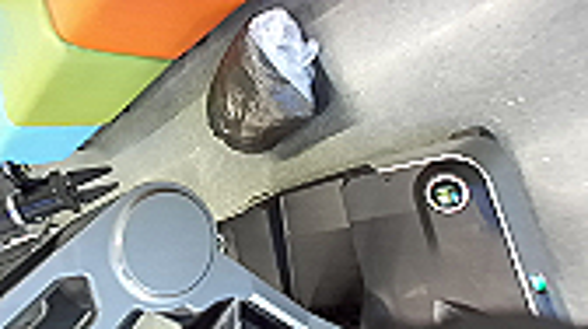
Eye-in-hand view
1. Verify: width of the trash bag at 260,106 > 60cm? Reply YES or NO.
NO
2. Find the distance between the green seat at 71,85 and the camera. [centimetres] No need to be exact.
100cm
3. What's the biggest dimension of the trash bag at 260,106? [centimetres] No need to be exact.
36cm
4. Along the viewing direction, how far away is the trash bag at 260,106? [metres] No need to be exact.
0.76m
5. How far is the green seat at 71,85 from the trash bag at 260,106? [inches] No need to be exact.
27in
